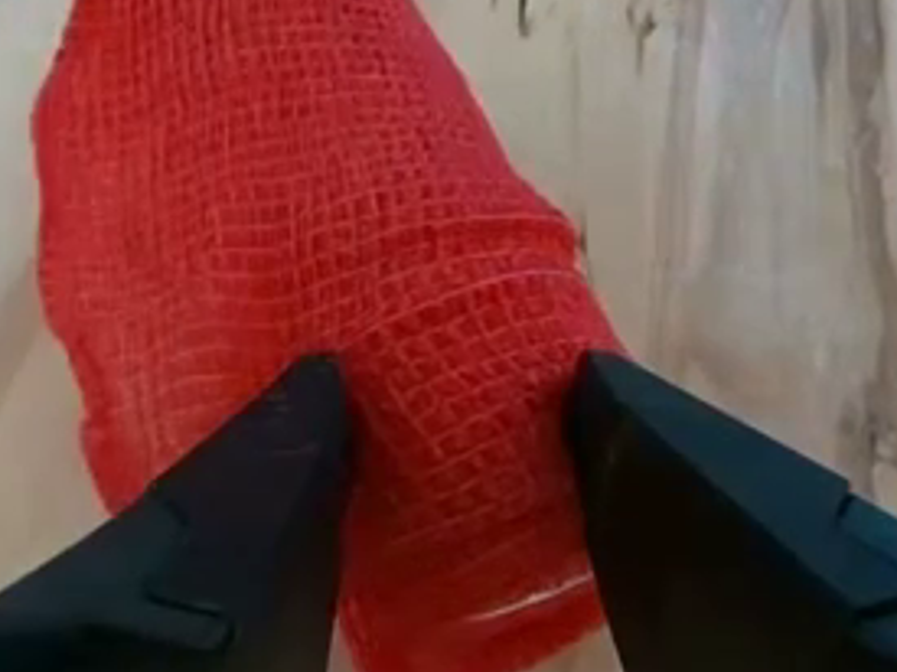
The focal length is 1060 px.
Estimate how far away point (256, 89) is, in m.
0.133
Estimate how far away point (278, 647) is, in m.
0.073
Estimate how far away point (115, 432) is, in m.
0.127
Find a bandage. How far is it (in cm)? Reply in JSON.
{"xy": [298, 252], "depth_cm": 12.0}
